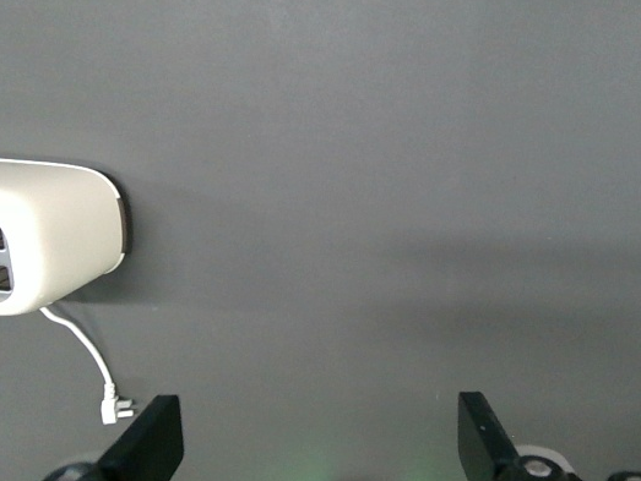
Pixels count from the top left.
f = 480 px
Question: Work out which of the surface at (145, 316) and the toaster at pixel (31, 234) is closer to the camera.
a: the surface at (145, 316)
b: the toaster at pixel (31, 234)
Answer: b

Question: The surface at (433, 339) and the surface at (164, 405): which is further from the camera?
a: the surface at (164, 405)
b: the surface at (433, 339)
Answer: b

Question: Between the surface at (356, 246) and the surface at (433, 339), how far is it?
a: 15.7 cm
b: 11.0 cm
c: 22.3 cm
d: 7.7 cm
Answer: a

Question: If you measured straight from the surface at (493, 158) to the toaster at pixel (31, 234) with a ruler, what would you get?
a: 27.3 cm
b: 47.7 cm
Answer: b

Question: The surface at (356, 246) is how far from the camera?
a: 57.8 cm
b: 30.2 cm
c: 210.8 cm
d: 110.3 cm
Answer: a

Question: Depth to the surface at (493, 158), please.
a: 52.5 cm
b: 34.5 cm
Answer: a

